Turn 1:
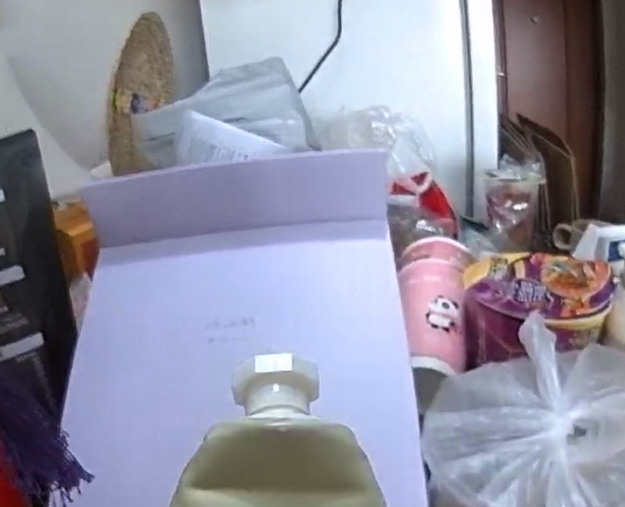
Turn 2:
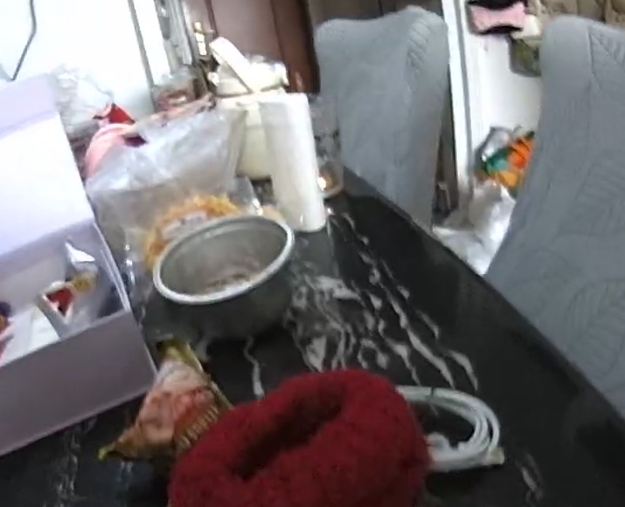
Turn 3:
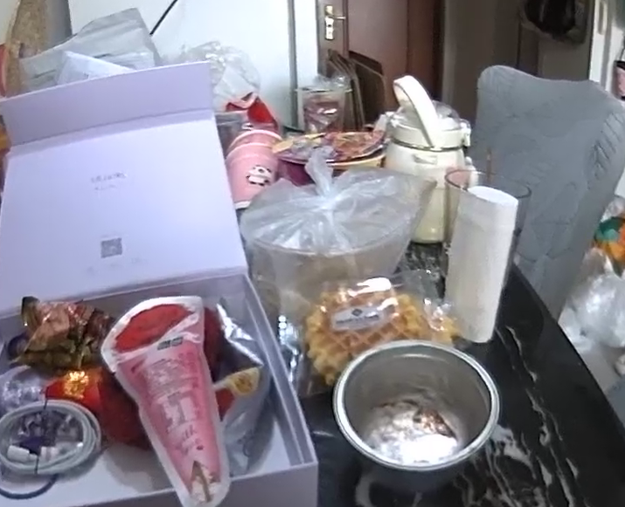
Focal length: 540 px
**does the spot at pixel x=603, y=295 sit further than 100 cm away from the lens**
yes

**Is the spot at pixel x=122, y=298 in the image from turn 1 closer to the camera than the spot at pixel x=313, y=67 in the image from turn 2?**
yes

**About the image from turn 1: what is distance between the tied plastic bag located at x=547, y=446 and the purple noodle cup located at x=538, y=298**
about 17.7 cm

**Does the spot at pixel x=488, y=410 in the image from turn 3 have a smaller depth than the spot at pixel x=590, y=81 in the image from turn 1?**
yes

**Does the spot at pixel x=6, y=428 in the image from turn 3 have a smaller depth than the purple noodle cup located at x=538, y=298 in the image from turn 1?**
yes

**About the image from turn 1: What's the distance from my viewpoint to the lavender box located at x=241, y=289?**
about 36.2 cm

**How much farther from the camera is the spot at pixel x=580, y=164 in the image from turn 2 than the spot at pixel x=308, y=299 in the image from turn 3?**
14.4 cm

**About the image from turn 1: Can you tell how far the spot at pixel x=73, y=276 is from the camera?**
about 50.9 cm

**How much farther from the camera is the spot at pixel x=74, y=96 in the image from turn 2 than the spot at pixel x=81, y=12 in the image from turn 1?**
14.5 cm

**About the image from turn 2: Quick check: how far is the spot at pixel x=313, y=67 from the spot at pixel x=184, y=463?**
about 414.2 cm

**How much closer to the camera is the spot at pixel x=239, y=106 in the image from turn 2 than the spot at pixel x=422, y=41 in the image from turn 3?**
312.0 cm

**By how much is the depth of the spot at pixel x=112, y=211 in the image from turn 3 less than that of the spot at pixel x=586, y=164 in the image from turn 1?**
301.1 cm

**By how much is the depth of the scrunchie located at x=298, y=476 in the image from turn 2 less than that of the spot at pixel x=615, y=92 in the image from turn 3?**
152.2 cm

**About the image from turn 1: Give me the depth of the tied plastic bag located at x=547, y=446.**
about 24.5 cm

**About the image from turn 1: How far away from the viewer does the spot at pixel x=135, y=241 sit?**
about 40.4 cm

